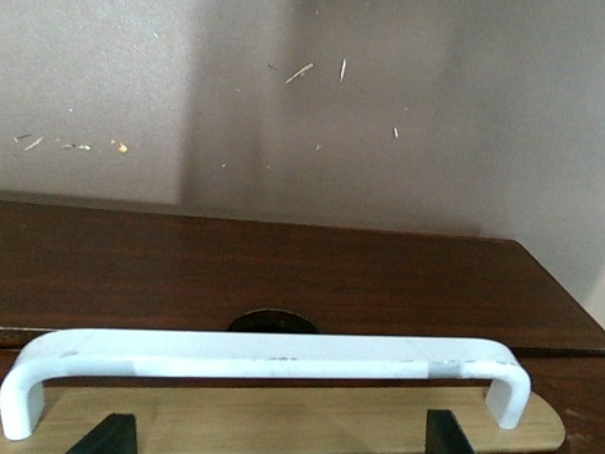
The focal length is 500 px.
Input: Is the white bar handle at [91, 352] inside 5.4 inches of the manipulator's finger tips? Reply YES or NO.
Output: YES
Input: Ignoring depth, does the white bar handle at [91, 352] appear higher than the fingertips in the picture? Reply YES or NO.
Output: YES
